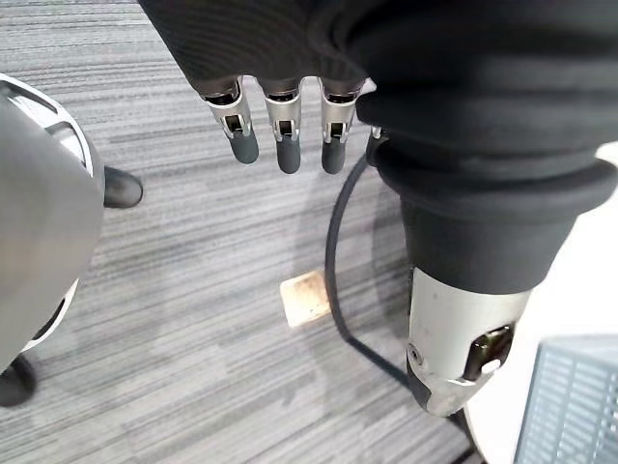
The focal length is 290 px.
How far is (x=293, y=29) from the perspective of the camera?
0.071 m

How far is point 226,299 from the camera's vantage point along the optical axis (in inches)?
23.73

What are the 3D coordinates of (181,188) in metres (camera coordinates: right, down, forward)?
(-0.258, -0.100, 0.552)

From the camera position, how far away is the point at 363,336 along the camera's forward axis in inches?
29.55

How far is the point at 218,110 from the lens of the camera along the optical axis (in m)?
0.135

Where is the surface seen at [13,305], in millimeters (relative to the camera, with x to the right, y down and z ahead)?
(-165, 35, 156)

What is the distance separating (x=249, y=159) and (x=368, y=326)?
0.656 metres

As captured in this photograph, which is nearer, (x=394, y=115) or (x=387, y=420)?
(x=394, y=115)

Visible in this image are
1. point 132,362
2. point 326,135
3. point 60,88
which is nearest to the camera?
point 326,135

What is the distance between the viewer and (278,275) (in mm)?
645

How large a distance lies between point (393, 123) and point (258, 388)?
694 millimetres

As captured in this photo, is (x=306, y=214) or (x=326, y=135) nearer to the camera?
(x=326, y=135)

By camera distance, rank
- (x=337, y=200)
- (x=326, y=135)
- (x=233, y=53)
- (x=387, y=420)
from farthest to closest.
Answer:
(x=387, y=420) → (x=337, y=200) → (x=326, y=135) → (x=233, y=53)

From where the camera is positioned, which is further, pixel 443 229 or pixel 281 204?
pixel 281 204

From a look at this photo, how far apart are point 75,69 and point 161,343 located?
492 millimetres

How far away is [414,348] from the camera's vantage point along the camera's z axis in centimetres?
9.8

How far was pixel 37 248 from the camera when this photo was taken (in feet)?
0.538

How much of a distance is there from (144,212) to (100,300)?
17.2cm

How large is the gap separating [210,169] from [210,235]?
0.129m

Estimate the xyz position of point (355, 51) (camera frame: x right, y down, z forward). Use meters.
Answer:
(0.008, -0.039, 0.061)

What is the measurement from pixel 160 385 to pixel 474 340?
25.22 inches

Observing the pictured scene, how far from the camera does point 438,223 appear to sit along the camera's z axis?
0.068 m

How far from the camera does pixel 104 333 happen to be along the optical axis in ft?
1.717
